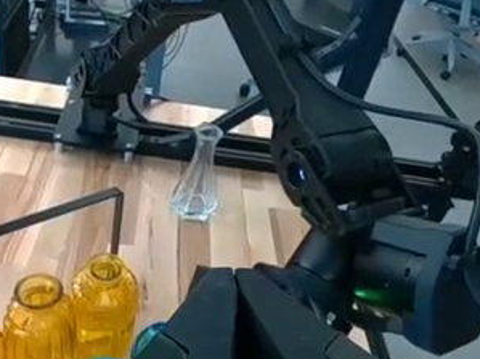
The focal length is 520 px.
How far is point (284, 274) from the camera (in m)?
0.38
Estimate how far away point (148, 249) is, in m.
0.67
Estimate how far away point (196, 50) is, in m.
3.23
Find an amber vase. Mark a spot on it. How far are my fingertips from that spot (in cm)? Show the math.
Where the fingertips would meet: at (239, 292), depth ≈ 11.0 cm
Amber vase: at (39, 316), depth ≈ 38.8 cm
Forward = object depth − fingertip depth = 38.8 − 11.0 = 27.8 cm
Right of the fingertips ≈ -12.4 cm
Down from the fingertips ≈ 6.7 cm
Straight-line distance = √(forward² + right² + down²) = √(27.8² + (-12.4)² + 6.7²) = 31.2 cm
